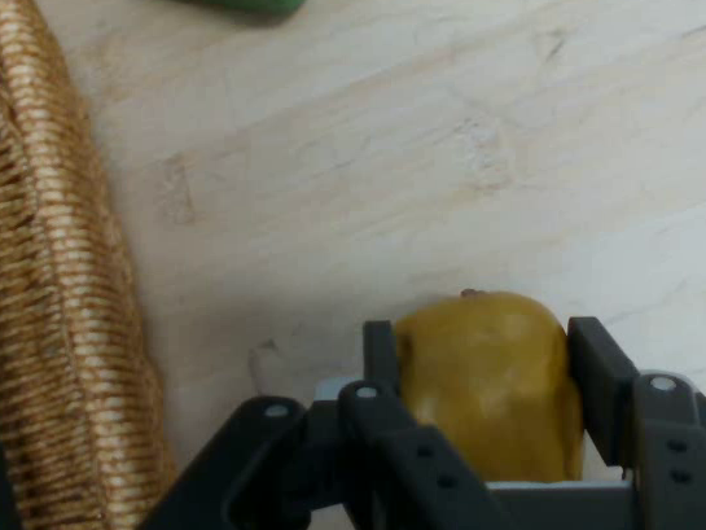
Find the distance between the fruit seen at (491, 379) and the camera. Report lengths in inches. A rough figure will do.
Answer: 7 in
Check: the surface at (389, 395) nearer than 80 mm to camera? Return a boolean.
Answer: False
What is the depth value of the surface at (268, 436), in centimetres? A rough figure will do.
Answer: 13 cm
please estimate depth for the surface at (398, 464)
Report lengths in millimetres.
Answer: 113 mm
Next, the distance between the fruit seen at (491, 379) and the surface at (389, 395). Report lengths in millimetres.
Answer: 43 mm
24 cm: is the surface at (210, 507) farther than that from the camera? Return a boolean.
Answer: False
